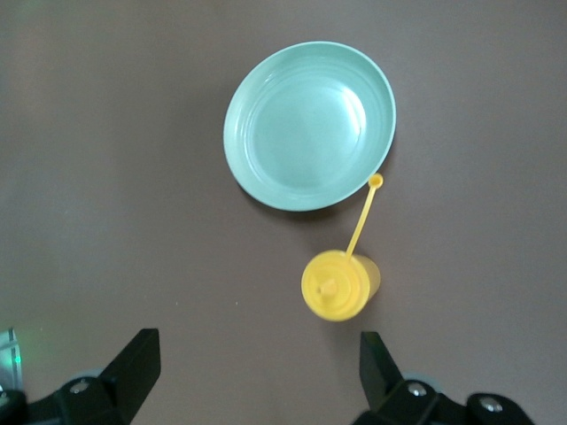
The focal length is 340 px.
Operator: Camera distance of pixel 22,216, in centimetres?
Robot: Around 53.4 centimetres.
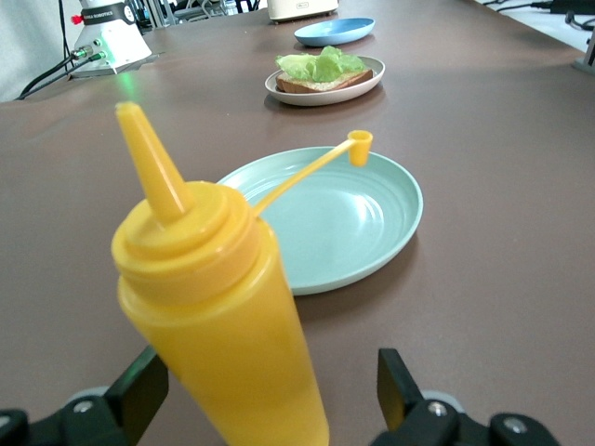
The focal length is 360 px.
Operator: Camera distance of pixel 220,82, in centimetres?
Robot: Around 73.7 centimetres.
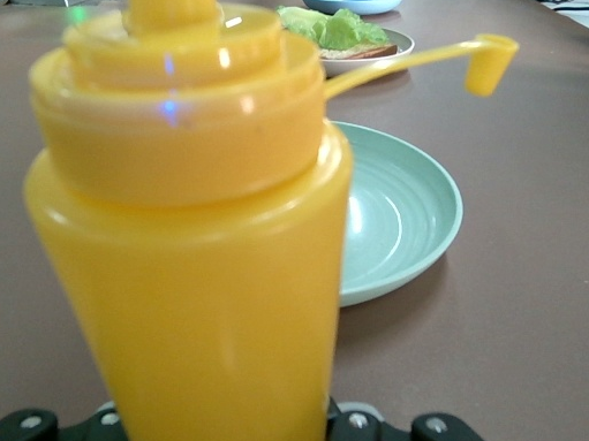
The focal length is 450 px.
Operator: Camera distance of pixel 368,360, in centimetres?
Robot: Around 19.7 centimetres.
